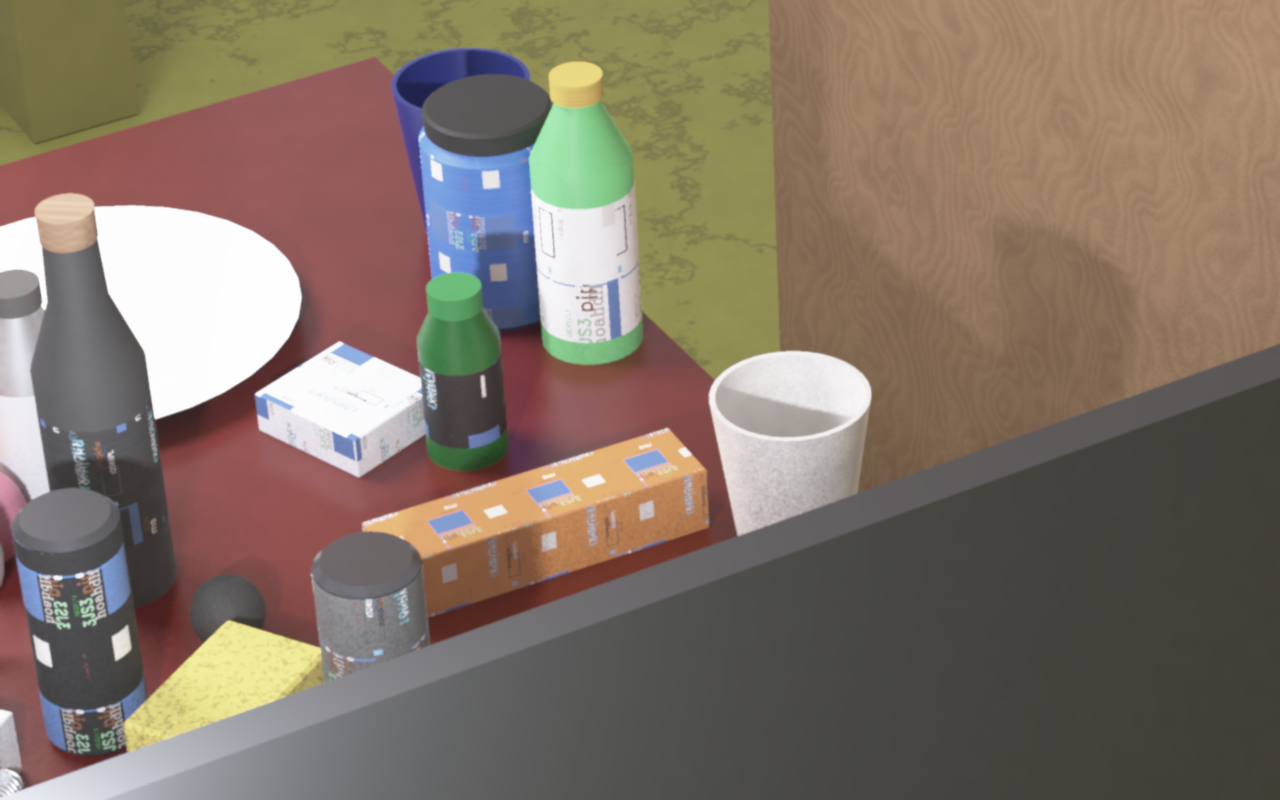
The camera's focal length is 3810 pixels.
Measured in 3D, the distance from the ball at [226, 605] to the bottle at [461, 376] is 0.20m.
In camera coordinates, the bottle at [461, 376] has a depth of 2.09m.
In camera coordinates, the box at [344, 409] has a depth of 2.13m.
